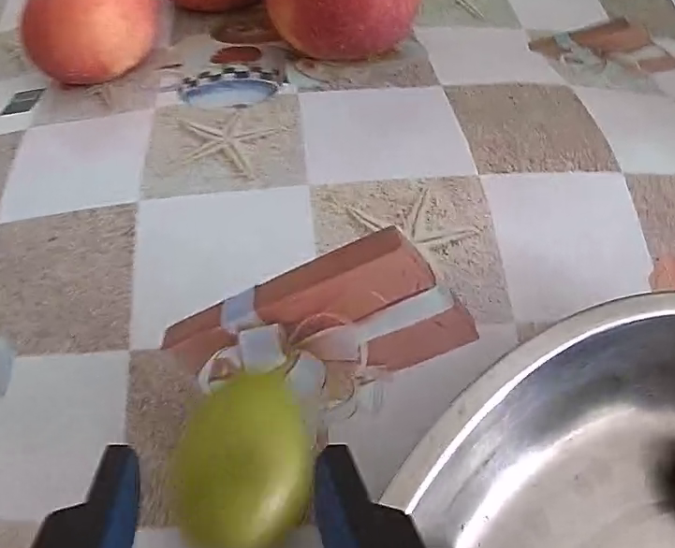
Input: Could you check which is nearer to the camera, the spot at (410, 44) or the spot at (120, 382)?
Output: The spot at (120, 382).
Input: Estimate how far from the lens the spot at (24, 132) is. Report lengths in cm. No need to be exact.
Output: 24 cm.
Input: Check if the spot at (14, 518) is closer to camera than the spot at (443, 171).
Output: Yes.
